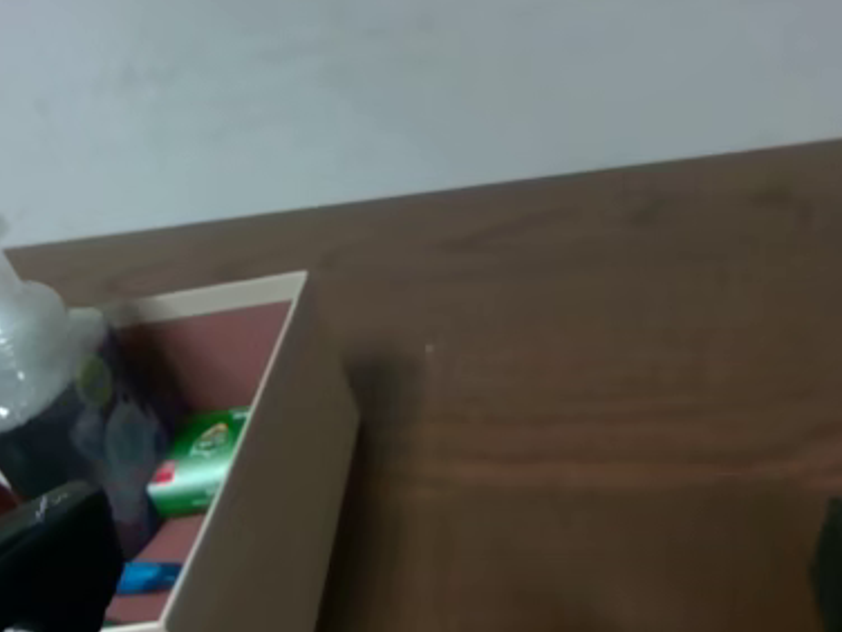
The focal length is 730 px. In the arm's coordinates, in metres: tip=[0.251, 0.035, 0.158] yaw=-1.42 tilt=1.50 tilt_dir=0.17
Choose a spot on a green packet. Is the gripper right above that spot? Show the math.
Green packet: pixel (184, 482)
Going straight down, the gripper lands: below the image
Offset right in the image: about -0.165 m
Offset up in the image: about 0.185 m
Image right, in the arm's axes = (cos(yaw), sin(yaw)) = (cos(-1.42), sin(-1.42)) = (0.150, -0.989)
Image up, in the arm's axes = (-sin(yaw), cos(yaw)) = (0.989, 0.150)
Move = offset right * image right + offset up * image up = -0.165 * (0.150, -0.989) + 0.185 * (0.989, 0.150) = (0.158, 0.191) m
Target = tip + move = (0.251, 0.035) + (0.158, 0.191) = (0.409, 0.226) m
Length of the move = sqrt(0.158^2 + 0.191^2) = 0.248 m
Lined up (within 0.02 m)? 0.248 >= 0.02, so no
